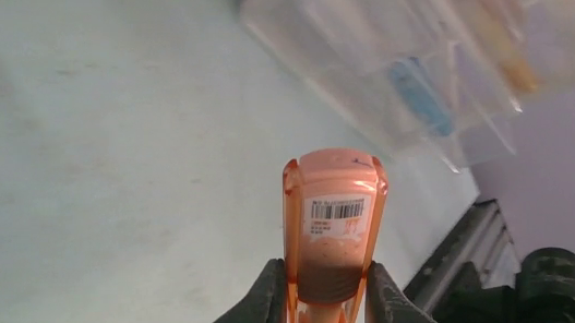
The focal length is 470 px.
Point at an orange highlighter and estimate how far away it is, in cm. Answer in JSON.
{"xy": [337, 177], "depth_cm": 11.4}
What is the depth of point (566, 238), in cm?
74.4
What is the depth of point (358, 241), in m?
0.13
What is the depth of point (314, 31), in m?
0.37
